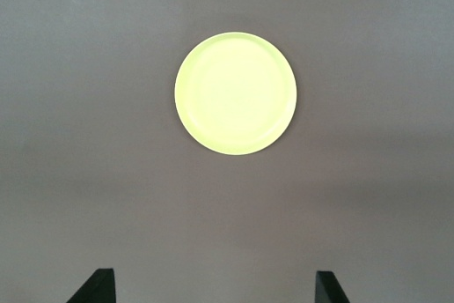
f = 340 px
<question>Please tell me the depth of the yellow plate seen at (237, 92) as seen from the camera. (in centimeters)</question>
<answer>approximately 53 cm</answer>
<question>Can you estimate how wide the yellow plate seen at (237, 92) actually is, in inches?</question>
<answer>approximately 7 in</answer>
